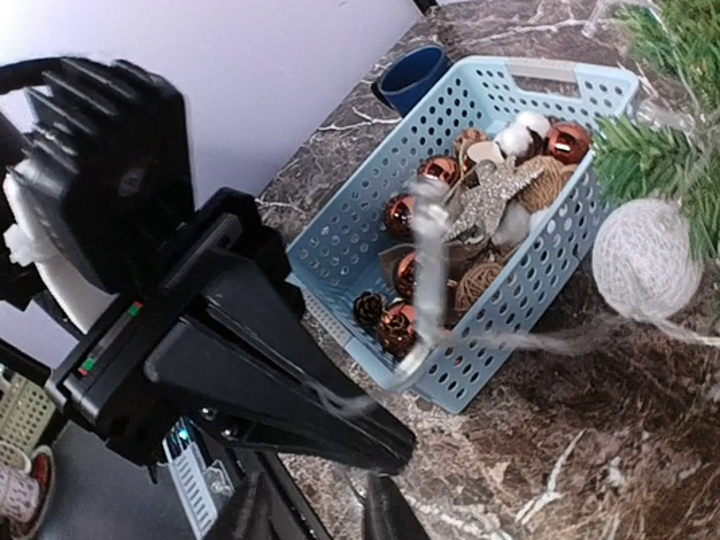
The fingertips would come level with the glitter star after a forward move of 26cm.
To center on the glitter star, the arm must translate right.
